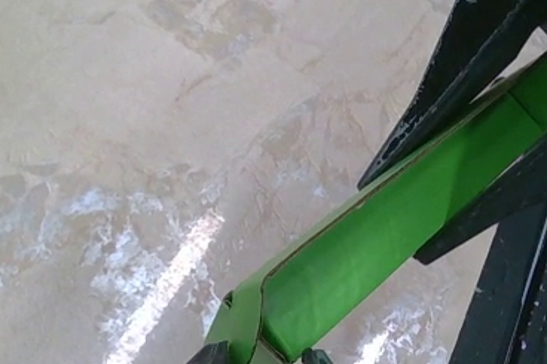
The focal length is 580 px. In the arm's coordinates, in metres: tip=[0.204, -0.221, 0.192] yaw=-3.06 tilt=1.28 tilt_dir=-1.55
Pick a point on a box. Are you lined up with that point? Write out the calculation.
Box: pixel (406, 221)
Going straight down, the gripper lands at: (264, 357)
Gap right in the image ≈ 0.041 m
Gap up in the image ≈ 0.043 m
Image right, in the arm's axes = (cos(yaw), sin(yaw)) = (cos(-3.06), sin(-3.06)) = (-0.997, -0.082)
Image up, in the arm's axes = (-sin(yaw), cos(yaw)) = (0.082, -0.997)
Move = gap right × image right + gap up × image up = 0.041 × (-0.997, -0.082) + 0.043 × (0.082, -0.997) = (-0.037, -0.046) m
New position = tip + move = (0.204, -0.221) + (-0.037, -0.046) = (0.167, -0.267) m
Length of the move = √((-0.037)² + (-0.046)²) = 0.059 m
Lined up (within 0.02 m)? 0.059 ≥ 0.02, so no
